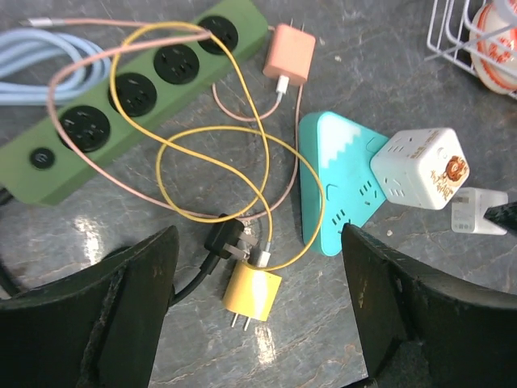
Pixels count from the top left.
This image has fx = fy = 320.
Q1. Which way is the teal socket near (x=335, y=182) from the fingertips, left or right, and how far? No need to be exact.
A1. Maybe 7 cm right.

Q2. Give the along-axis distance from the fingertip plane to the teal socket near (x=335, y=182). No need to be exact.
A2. It's 11 cm.

